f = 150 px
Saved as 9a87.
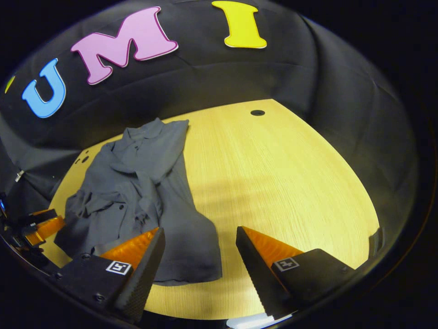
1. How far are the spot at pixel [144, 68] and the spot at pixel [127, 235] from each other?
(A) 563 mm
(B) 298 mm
A
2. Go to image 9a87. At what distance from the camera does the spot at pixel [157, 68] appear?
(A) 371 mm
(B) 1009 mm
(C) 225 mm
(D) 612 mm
A
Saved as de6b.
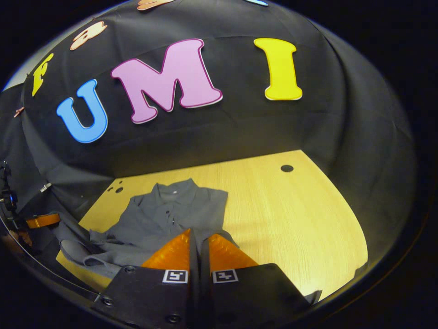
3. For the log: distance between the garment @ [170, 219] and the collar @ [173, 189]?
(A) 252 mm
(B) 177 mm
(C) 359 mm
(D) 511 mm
B
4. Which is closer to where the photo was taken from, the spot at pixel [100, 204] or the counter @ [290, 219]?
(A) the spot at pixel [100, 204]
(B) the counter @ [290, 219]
B
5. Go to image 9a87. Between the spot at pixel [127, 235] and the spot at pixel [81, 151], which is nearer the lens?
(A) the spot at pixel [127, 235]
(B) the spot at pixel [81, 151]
A
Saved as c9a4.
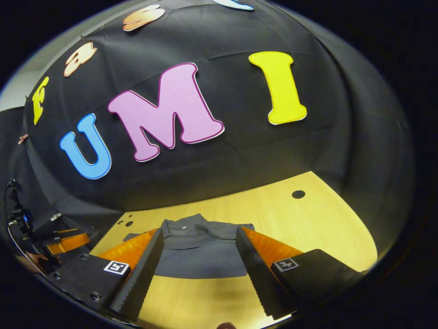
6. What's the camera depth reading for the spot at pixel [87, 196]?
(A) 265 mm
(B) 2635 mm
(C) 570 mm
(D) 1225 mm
C
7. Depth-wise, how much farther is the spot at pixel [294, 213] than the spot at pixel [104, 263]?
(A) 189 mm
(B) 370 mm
B
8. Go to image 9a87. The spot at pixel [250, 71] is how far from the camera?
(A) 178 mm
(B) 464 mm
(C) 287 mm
B
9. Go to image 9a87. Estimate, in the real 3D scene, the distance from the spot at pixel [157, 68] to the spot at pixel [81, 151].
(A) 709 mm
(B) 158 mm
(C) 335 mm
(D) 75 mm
A
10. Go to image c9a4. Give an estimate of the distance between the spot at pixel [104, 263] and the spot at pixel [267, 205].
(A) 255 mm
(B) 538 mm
B
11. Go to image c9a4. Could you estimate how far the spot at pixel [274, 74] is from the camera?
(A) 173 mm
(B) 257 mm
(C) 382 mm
C
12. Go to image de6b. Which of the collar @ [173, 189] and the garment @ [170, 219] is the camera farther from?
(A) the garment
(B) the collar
B
